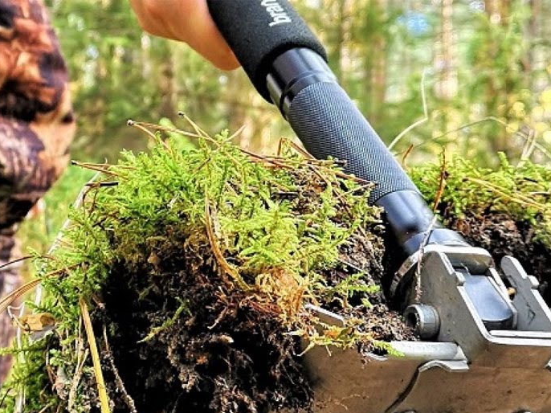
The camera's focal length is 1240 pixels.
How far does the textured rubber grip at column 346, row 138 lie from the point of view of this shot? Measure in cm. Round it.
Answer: Approx. 61 centimeters.
